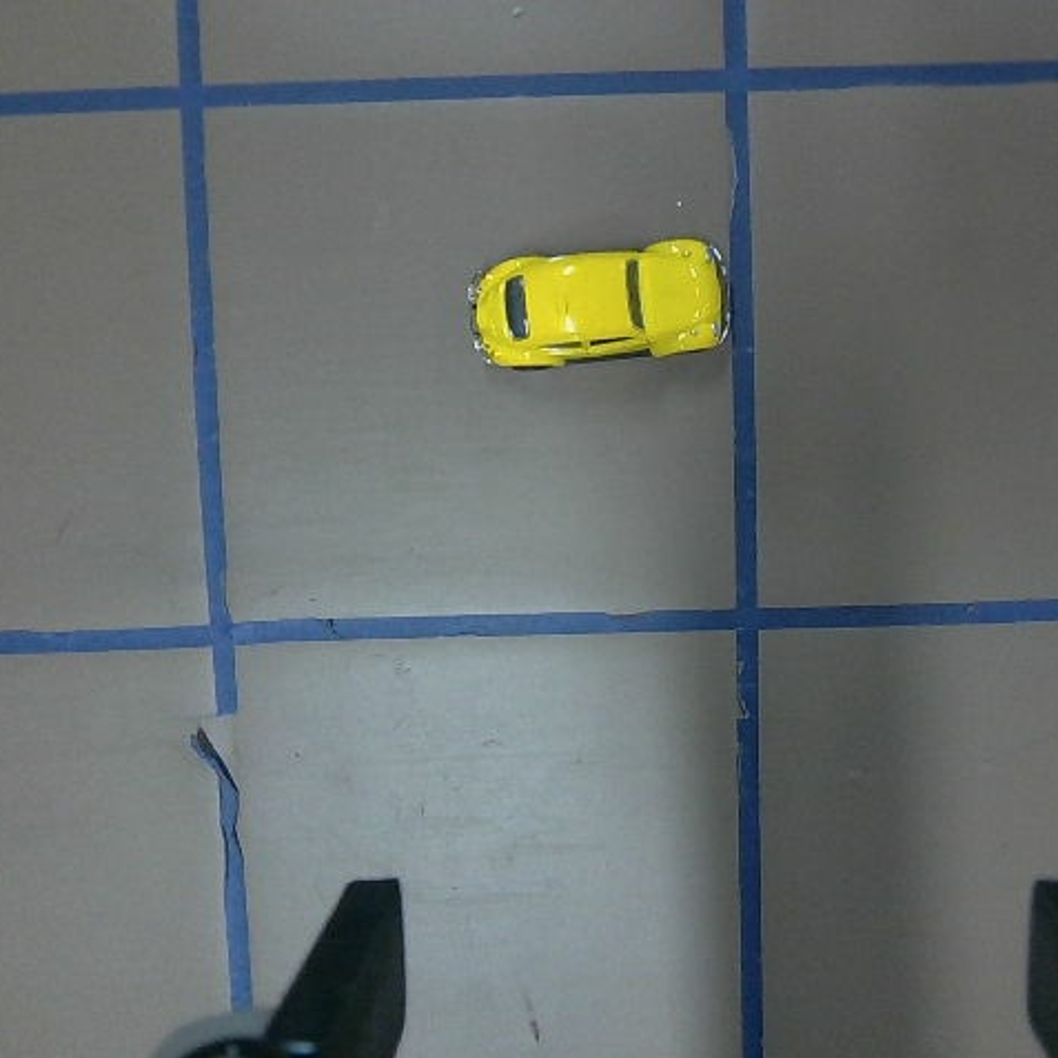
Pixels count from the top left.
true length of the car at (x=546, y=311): 0.110 metres.
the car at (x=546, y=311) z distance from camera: 0.424 metres.
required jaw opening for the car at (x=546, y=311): 0.045 metres.
